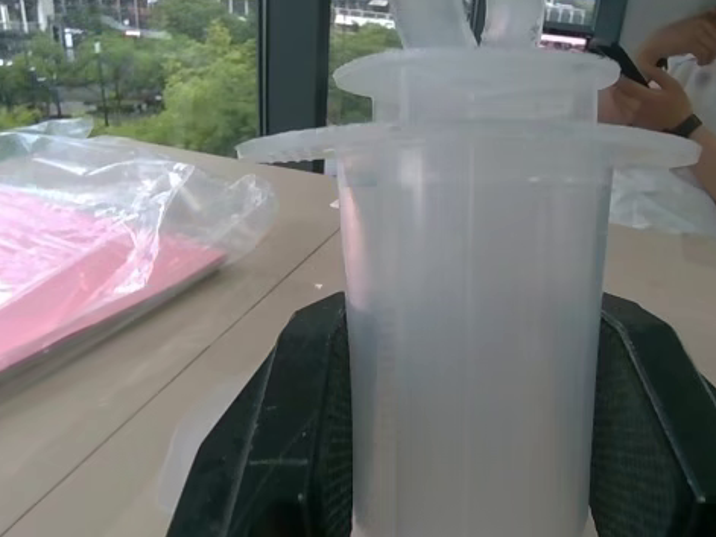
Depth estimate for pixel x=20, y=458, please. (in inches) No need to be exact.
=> 10
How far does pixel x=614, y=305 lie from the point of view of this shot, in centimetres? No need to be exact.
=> 8
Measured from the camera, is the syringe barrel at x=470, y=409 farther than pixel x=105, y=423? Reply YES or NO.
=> NO.
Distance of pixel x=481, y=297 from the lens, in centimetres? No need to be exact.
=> 7
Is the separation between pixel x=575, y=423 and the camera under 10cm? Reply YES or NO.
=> YES.
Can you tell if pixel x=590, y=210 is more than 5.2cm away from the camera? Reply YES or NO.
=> YES.
